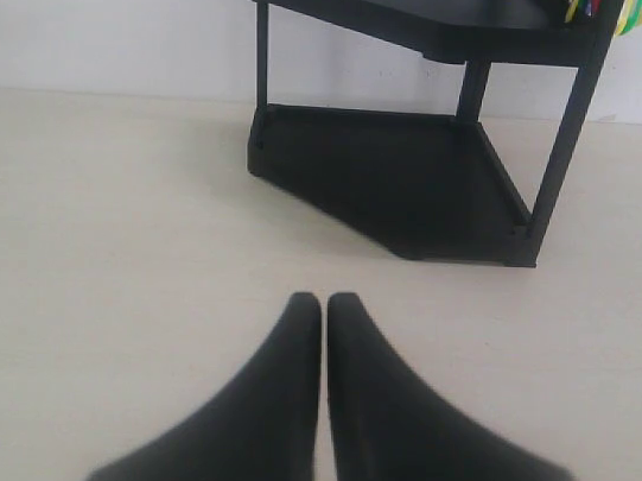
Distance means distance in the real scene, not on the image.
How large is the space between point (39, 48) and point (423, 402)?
2.260ft

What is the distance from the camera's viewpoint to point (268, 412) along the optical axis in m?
0.075

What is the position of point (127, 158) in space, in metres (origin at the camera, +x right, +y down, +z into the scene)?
(-0.184, -0.078, 0.556)

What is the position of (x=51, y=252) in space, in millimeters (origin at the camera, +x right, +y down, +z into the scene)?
(-199, 8, 438)

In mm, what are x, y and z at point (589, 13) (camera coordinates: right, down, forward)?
(167, -141, 357)

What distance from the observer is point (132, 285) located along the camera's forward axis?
0.415 meters

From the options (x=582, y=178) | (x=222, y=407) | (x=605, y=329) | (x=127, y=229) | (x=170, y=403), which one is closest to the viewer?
(x=222, y=407)

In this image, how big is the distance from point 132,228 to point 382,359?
0.411 m

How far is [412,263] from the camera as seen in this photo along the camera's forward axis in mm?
451

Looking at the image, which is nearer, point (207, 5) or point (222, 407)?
point (222, 407)

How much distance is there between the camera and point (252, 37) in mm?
632

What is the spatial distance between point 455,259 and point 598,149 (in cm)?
28.7

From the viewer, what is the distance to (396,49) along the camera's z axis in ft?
2.066

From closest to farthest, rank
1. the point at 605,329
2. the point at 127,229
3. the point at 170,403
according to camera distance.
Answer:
the point at 170,403 → the point at 605,329 → the point at 127,229

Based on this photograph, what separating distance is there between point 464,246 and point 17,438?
31.6 cm

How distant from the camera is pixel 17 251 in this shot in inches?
17.20

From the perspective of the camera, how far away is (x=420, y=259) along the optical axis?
453 mm

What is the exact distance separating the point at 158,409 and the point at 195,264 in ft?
0.423

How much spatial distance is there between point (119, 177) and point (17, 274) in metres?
0.141

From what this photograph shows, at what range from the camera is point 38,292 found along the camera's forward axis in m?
0.404

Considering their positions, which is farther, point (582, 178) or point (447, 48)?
point (582, 178)

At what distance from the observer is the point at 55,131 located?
0.590 m

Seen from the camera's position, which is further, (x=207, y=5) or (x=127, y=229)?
(x=207, y=5)
